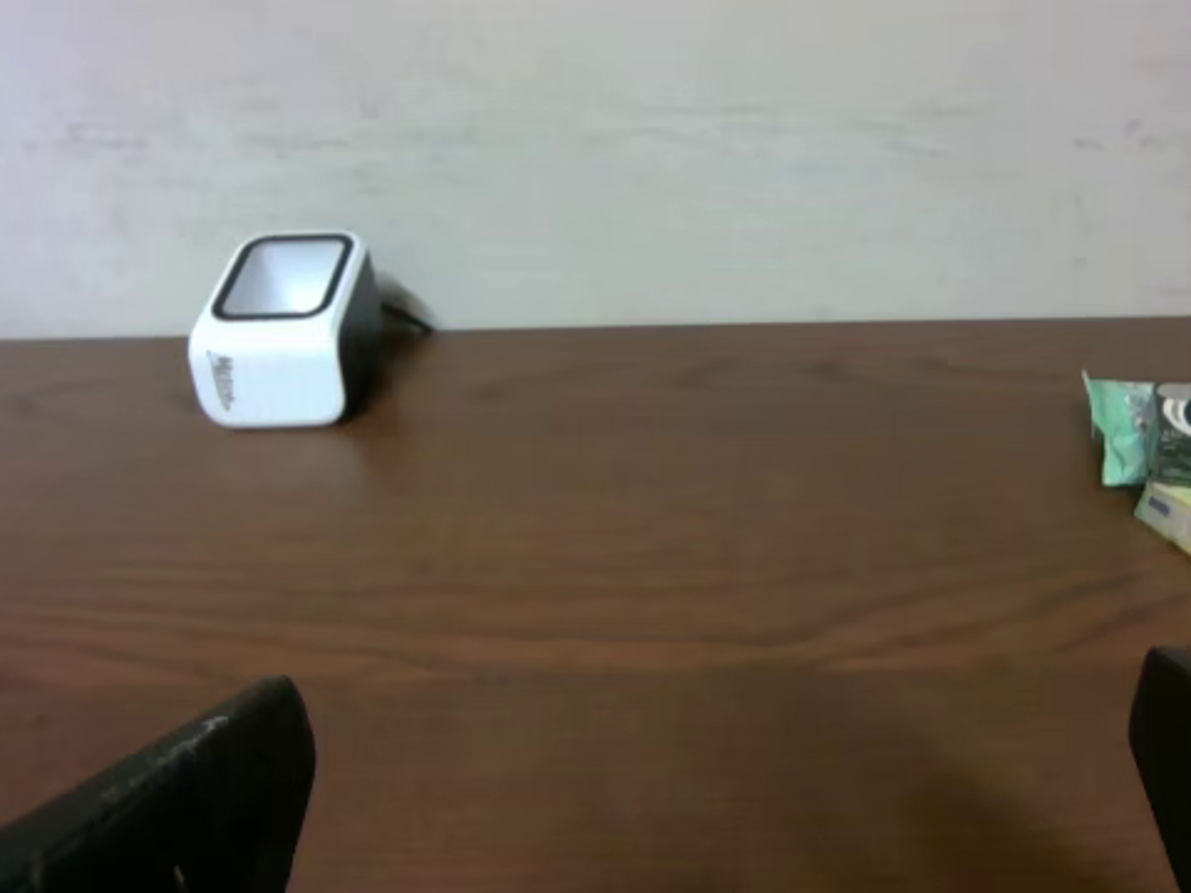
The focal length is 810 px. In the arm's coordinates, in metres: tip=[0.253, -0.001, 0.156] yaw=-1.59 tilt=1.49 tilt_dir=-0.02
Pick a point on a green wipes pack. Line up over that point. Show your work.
Green wipes pack: pixel (1120, 398)
Where the gripper would land: below the image
Offset right in the image ≈ 0.231 m
Offset up in the image ≈ 0.337 m
Image right, in the arm's axes = (cos(yaw), sin(yaw)) = (cos(-1.59), sin(-1.59)) = (-0.019, -1.000)
Image up, in the arm's axes = (-sin(yaw), cos(yaw)) = (1.000, -0.019)
Move = offset right * image right + offset up * image up = 0.231 * (-0.019, -1.000) + 0.337 * (1.000, -0.019) = (0.333, -0.237) m
Target = tip + move = (0.253, -0.001) + (0.333, -0.237) = (0.586, -0.238) m
Length of the move = sqrt(0.333^2 + (-0.237)^2) = 0.409 m
Lined up to begin with (within 0.02 m)? 0.409 >= 0.02, so no
